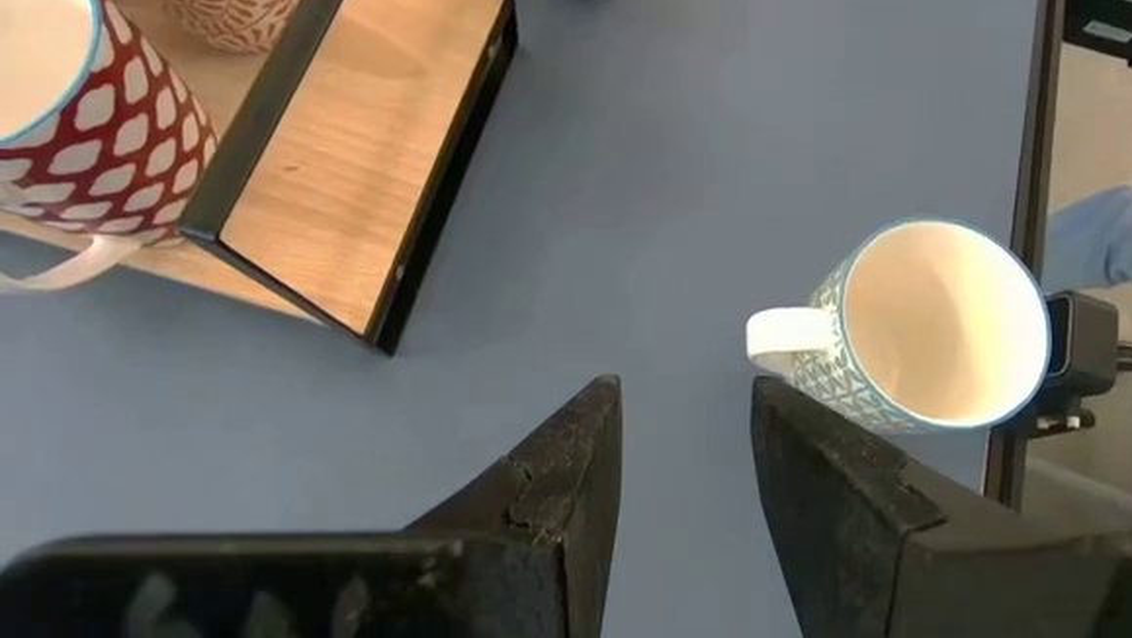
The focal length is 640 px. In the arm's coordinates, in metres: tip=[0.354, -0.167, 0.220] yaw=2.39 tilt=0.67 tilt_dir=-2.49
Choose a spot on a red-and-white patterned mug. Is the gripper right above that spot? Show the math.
Red-and-white patterned mug: pixel (106, 130)
Going straight down, the gripper lands at: (597, 466)
Error right in the image ≈ -0.175 m
Error up in the image ≈ 0.102 m
Image right, in the arm's axes = (cos(yaw), sin(yaw)) = (cos(2.39), sin(2.39)) = (-0.731, 0.683)
Image up, in the arm's axes = (-sin(yaw), cos(yaw)) = (-0.683, -0.731)
Move = error right · image right + error up · image up = -0.175 · (-0.731, 0.683) + 0.102 · (-0.683, -0.731) = (0.058, -0.194) m
Target = tip + move = (0.354, -0.167) + (0.058, -0.194) = (0.412, -0.361) m
Distance to move = √(0.058² + (-0.194)²) = 0.202 m
Lined up (within 0.02 m)? 0.202 ≥ 0.02, so no
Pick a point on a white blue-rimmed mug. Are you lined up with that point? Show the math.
White blue-rimmed mug: pixel (914, 345)
Going straight down, the gripper lands at: (597, 466)
Error right in the image ≈ 0.145 m
Error up in the image ≈ 0.052 m
Image right, in the arm's axes = (cos(yaw), sin(yaw)) = (cos(2.39), sin(2.39)) = (-0.731, 0.683)
Image up, in the arm's axes = (-sin(yaw), cos(yaw)) = (-0.683, -0.731)
Move = error right · image right + error up · image up = 0.145 · (-0.731, 0.683) + 0.052 · (-0.683, -0.731) = (-0.142, 0.061) m
Target = tip + move = (0.354, -0.167) + (-0.142, 0.061) = (0.212, -0.106) m
Distance to move = √((-0.142)² + 0.061²) = 0.155 m
Lined up (within 0.02 m)? 0.155 ≥ 0.02, so no
